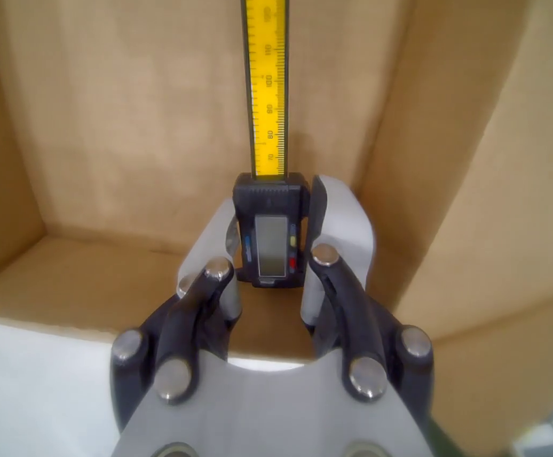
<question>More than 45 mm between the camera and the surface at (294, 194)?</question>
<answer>yep</answer>
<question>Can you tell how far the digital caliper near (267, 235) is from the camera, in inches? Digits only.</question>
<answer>5</answer>
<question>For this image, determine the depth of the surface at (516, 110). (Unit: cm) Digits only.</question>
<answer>6</answer>
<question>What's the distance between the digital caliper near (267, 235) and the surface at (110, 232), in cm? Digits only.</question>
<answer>12</answer>
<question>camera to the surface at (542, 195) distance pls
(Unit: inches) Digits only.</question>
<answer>3</answer>
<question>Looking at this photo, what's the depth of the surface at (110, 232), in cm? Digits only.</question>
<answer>17</answer>
